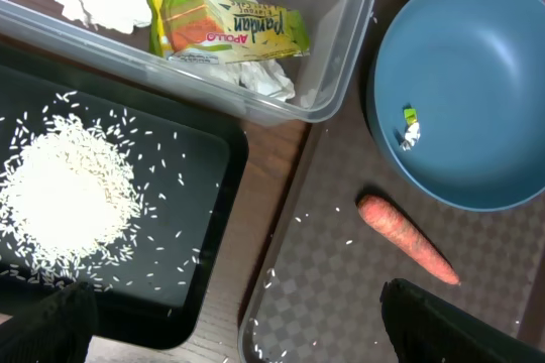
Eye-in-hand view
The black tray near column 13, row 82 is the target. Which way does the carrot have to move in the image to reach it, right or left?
left
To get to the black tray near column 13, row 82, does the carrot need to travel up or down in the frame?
up
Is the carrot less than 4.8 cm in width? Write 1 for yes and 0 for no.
1
